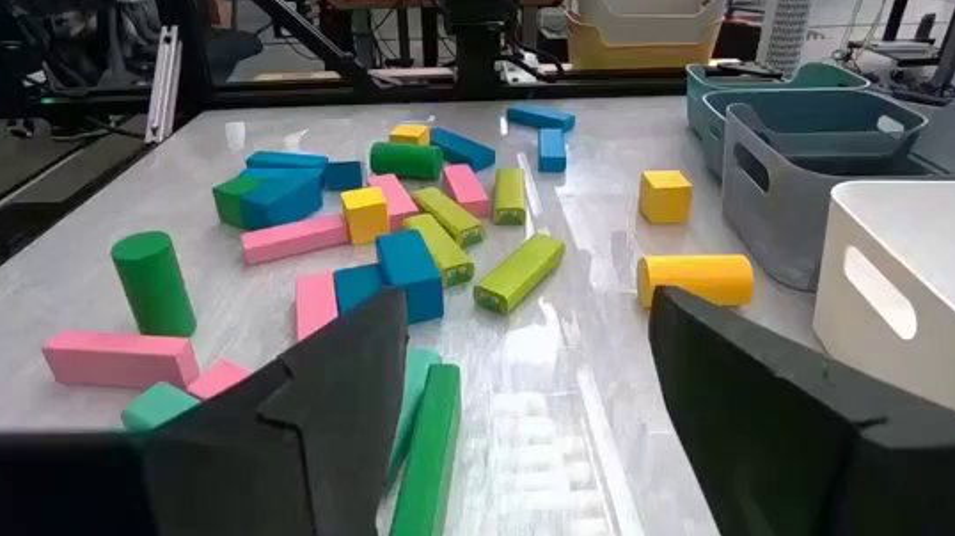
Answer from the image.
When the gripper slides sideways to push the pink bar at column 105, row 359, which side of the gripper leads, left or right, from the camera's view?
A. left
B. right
A
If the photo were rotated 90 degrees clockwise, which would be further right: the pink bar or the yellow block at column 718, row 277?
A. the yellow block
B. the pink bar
A
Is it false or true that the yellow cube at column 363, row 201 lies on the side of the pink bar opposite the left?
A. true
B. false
A
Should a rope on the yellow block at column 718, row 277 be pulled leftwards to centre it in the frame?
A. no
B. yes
B
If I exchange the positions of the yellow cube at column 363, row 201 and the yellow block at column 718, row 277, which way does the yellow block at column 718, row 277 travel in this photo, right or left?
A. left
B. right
A
